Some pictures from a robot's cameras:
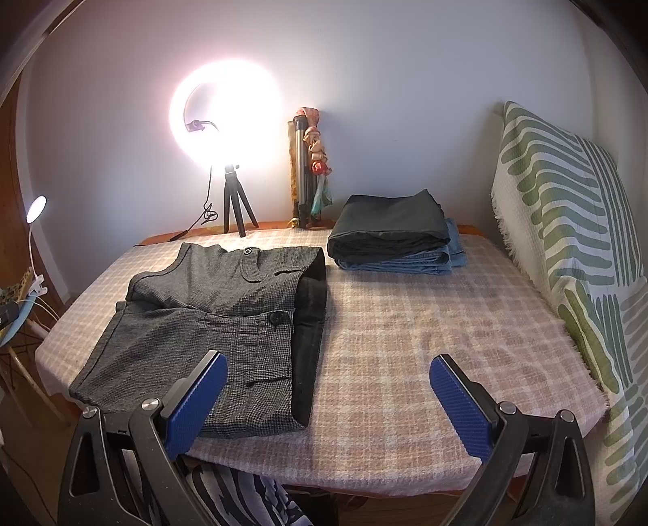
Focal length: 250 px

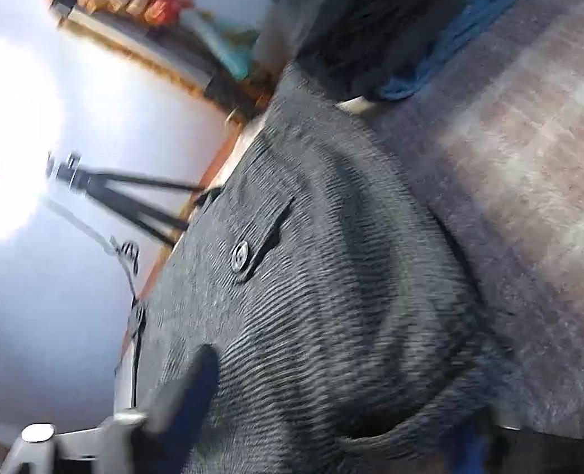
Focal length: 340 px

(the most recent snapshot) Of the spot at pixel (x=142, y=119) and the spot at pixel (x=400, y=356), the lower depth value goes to the spot at pixel (x=400, y=356).
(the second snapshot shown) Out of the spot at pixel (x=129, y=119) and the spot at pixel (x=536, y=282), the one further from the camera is the spot at pixel (x=129, y=119).
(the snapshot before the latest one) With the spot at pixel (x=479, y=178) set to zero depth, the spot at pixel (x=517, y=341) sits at -292 millimetres.
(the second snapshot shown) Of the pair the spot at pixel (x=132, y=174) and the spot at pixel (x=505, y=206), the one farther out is the spot at pixel (x=132, y=174).
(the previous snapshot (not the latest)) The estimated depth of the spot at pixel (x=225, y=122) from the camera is 502 millimetres.
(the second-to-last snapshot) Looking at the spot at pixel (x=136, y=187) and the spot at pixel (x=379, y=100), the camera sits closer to the spot at pixel (x=379, y=100).
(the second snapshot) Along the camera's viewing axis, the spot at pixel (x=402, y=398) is 73 millimetres out.
